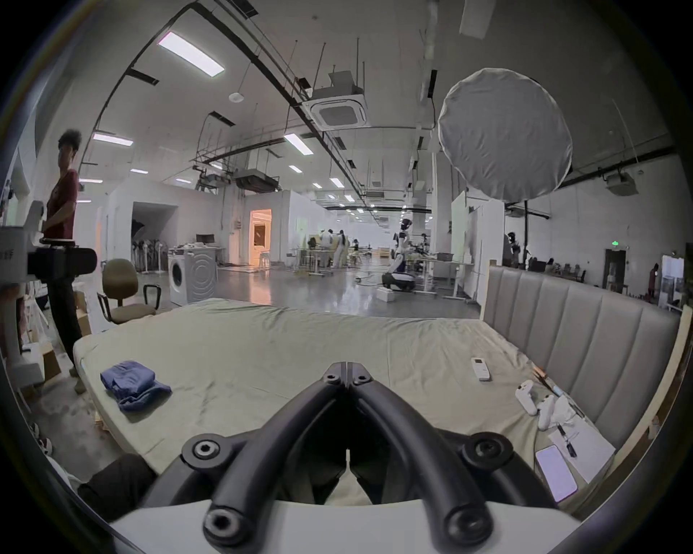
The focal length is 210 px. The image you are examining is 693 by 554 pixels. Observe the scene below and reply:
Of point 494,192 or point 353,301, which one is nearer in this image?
point 494,192

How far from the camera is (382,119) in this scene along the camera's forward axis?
5292 mm

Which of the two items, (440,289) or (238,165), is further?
(238,165)

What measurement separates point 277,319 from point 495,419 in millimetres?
1062

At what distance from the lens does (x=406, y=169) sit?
24.963 feet

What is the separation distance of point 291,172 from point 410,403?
352.31 inches

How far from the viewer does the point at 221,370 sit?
0.55m

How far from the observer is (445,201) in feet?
17.95

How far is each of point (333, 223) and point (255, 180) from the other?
3382mm

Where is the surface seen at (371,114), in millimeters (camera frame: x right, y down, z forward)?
(795, -5094, 5083)

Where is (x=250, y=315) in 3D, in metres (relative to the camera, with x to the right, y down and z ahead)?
(-0.557, 0.219, 1.090)

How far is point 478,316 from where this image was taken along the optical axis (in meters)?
2.57

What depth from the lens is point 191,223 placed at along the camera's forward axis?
598.6 centimetres

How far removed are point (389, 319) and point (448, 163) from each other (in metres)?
6.36

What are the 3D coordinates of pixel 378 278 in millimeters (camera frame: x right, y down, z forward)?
(882, 39, 5694)

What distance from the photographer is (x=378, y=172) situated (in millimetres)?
7858

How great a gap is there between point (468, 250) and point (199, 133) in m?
8.74

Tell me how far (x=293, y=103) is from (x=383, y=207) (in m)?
5.32

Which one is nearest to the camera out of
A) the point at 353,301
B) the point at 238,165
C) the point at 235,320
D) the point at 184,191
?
the point at 235,320

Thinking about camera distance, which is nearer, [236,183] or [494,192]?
[494,192]

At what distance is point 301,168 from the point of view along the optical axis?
7.59m

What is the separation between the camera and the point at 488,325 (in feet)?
3.19

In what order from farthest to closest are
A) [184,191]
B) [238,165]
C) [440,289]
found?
[238,165] > [184,191] > [440,289]
